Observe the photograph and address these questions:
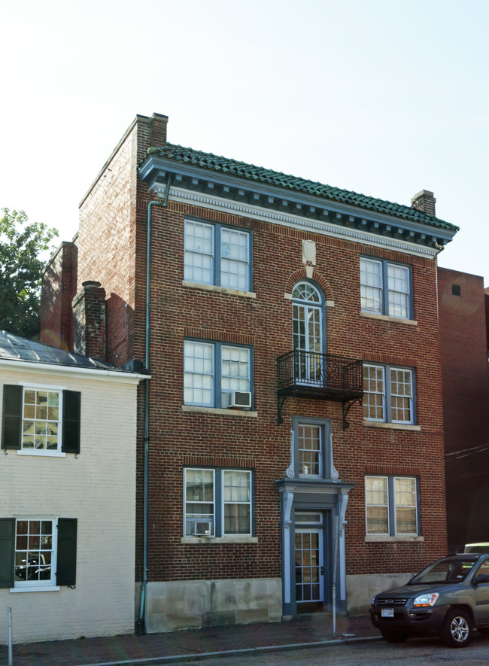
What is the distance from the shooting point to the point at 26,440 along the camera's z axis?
17.0 m

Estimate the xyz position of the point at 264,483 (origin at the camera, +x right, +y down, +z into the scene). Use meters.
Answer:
(0.49, 3.71, 20.05)

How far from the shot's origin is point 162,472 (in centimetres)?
1866

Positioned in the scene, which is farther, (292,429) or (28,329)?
(28,329)

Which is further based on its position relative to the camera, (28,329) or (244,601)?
(28,329)

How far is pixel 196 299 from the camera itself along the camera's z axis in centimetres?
2000

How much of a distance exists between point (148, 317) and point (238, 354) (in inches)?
103

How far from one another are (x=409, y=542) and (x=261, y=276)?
8.27m

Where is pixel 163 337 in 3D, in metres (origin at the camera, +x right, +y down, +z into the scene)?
(-1.92, 0.11, 19.36)

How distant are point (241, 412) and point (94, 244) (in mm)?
7124

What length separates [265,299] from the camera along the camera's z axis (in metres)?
21.1

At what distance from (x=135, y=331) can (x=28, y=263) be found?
671 inches

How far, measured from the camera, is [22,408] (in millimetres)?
16984

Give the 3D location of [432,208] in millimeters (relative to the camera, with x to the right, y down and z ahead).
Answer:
(5811, -3827, 25094)

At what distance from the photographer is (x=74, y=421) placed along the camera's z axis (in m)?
17.6

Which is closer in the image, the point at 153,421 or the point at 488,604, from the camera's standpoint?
the point at 488,604

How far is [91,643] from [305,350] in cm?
909

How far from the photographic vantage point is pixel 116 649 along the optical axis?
1544 cm

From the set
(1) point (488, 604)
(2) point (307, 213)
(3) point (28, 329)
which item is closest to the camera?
(1) point (488, 604)

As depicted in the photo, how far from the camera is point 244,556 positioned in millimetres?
19344

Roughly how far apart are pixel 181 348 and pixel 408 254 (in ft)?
26.7

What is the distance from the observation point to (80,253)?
82.4 feet

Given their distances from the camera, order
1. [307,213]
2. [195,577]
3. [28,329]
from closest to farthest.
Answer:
[195,577] → [307,213] → [28,329]
